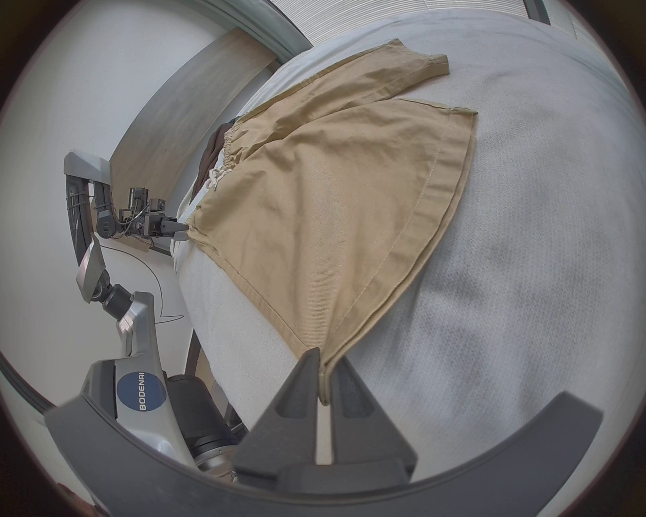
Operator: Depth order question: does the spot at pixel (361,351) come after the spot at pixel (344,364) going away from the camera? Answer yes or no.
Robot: yes
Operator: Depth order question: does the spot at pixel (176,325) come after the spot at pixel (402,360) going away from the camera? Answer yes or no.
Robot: yes
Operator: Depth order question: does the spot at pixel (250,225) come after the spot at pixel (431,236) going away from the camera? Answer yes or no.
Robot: yes
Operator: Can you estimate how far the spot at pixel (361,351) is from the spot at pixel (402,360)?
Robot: 0.026 m
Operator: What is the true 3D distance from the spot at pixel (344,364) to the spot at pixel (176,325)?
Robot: 1.391 m
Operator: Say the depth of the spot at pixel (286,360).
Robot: 0.129 m
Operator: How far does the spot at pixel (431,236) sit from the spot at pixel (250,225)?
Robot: 0.196 m
